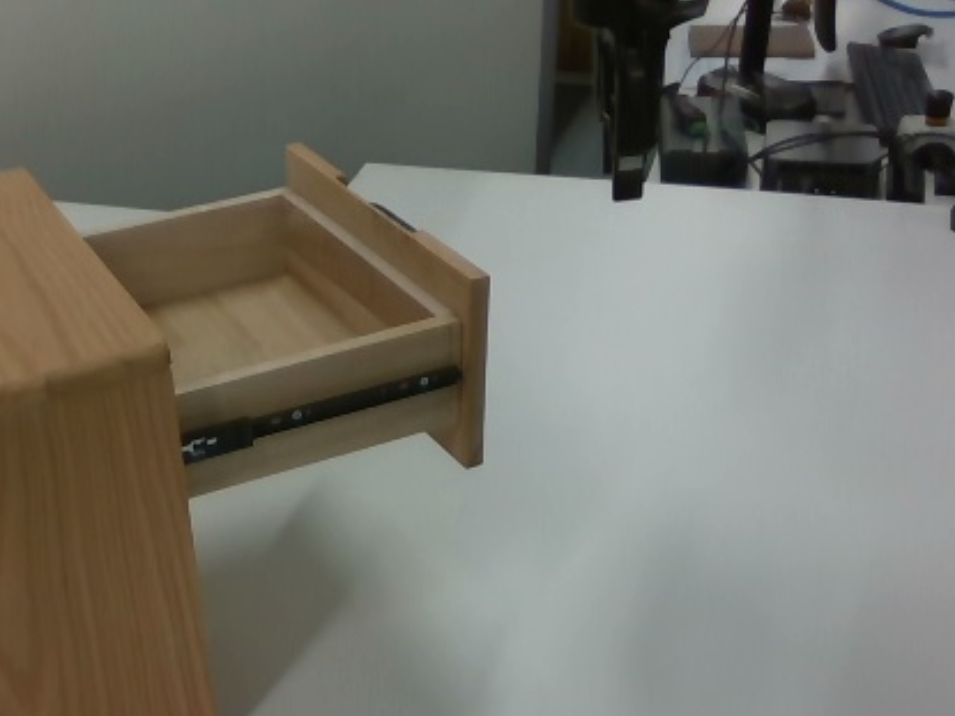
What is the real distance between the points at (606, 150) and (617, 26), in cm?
12.9
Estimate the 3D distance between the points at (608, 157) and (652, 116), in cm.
11.3
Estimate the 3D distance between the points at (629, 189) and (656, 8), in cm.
12.7
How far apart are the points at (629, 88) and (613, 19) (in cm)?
5.1
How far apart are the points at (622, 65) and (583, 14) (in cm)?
4.5
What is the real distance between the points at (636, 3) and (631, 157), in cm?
10.7
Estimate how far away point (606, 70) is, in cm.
99.8
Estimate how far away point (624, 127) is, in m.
0.980
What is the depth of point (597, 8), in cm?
96.8
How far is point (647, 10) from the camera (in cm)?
95.9
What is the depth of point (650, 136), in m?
0.984
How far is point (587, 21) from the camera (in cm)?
97.9
